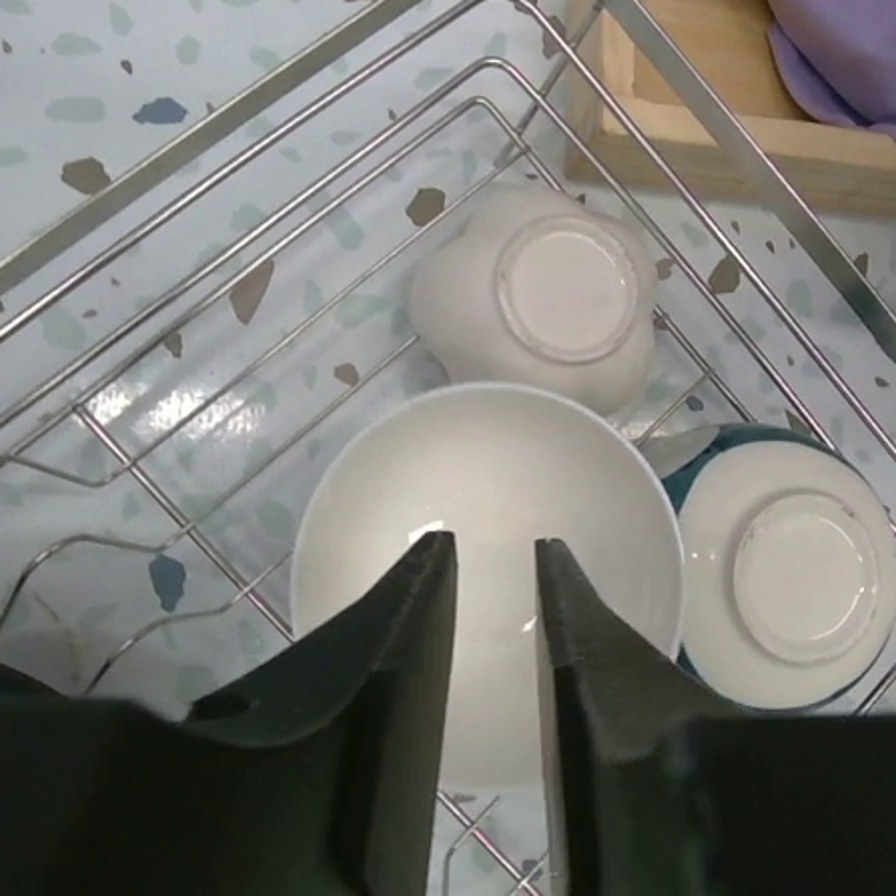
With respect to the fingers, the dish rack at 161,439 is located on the left.
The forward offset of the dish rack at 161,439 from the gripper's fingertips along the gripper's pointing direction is 11 cm.
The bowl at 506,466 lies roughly 11 cm from the fingertips.
